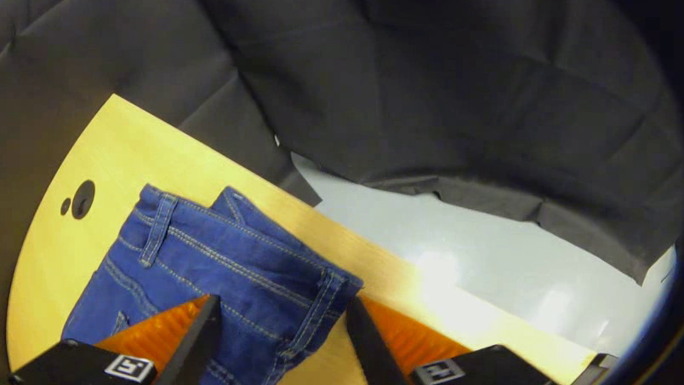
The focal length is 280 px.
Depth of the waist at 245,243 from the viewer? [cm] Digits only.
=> 13.6
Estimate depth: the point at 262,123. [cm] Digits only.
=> 54.3
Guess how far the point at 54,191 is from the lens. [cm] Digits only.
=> 20.4
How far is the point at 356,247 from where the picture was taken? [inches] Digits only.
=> 5.5
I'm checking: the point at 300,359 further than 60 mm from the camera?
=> Yes.
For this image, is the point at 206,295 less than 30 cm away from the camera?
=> Yes.
